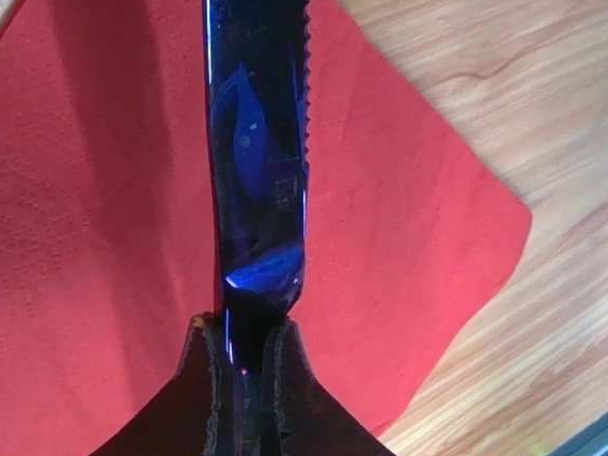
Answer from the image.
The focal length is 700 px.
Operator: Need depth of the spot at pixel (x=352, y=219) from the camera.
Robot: The camera is 20.1 cm from the spot at pixel (x=352, y=219).
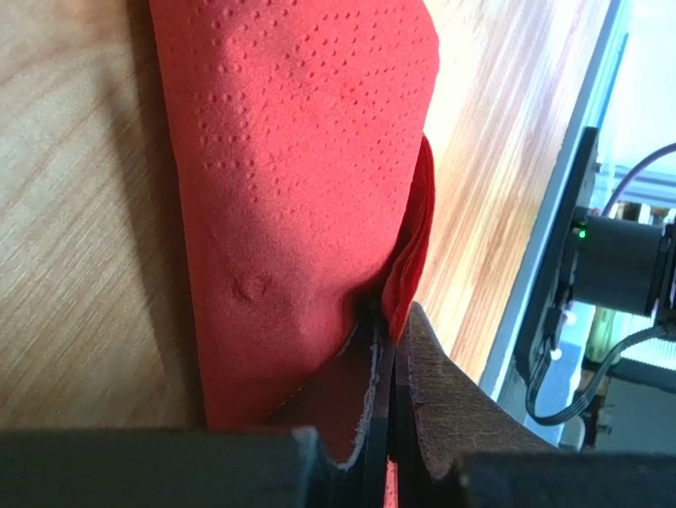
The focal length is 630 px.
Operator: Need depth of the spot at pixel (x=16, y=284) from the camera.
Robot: The camera is 7.3 cm from the spot at pixel (x=16, y=284).
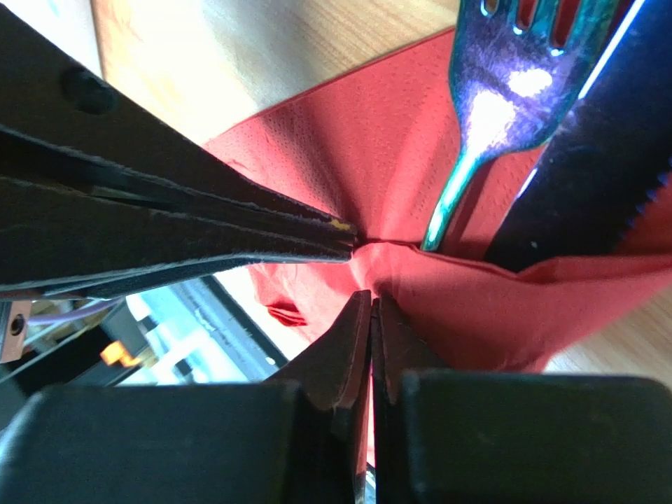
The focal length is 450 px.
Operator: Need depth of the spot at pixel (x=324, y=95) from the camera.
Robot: The camera is 11.5 cm from the spot at pixel (x=324, y=95).
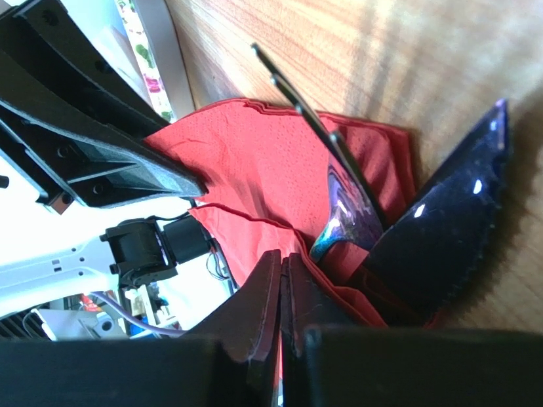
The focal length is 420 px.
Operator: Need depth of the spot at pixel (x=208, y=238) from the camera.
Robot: The camera is 60.7 cm from the spot at pixel (x=208, y=238).
